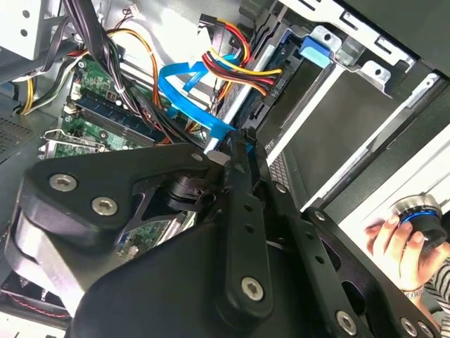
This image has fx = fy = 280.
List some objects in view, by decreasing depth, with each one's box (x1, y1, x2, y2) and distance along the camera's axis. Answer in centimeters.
- green motherboard: [53, 60, 170, 263], 34.0 cm
- black cable bundle: [32, 59, 73, 107], 31.2 cm
- blue flat cable: [166, 105, 178, 119], 27.7 cm
- black cable bundle: [131, 87, 204, 149], 26.8 cm
- black cable bundle: [40, 18, 70, 73], 21.9 cm
- black cable bundle: [63, 0, 139, 114], 17.3 cm
- multicolored power cable: [202, 19, 282, 102], 16.5 cm
- blue flat cable: [158, 62, 235, 140], 16.4 cm
- blue flat cable: [300, 37, 331, 68], 14.5 cm

